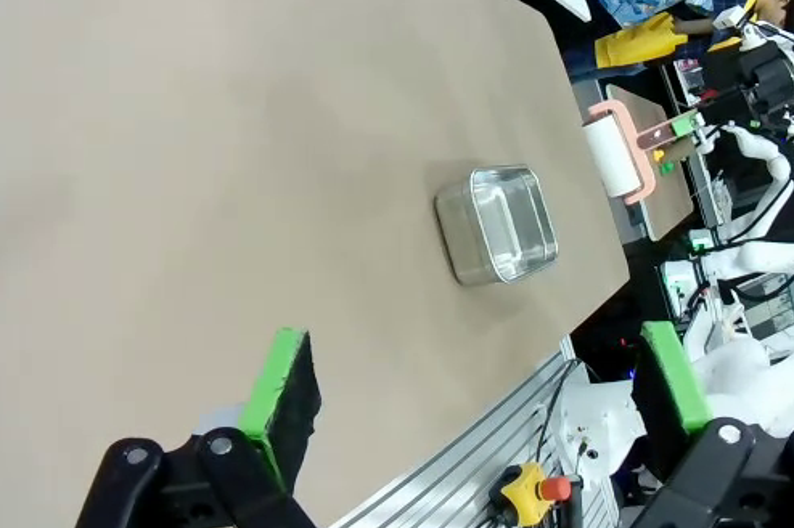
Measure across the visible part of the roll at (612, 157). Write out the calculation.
True size ~ 10.0 cm
Edges: (598, 121), (627, 194)
Apparent size = sqrt((627 - 598)**2 + (194 - 121)**2) = 79 px
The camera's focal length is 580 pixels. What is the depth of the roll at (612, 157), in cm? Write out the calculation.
Depth = focal length * true size / apparent size = 580 * 10.0 / 79 = 73.4 cm
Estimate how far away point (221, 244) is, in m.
0.38
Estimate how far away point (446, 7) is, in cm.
81.1
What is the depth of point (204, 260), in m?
0.36
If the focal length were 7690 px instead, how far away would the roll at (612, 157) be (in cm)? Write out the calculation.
Depth = focal length * true size / apparent size = 7690 * 10.0 / 79 = 973.4 cm
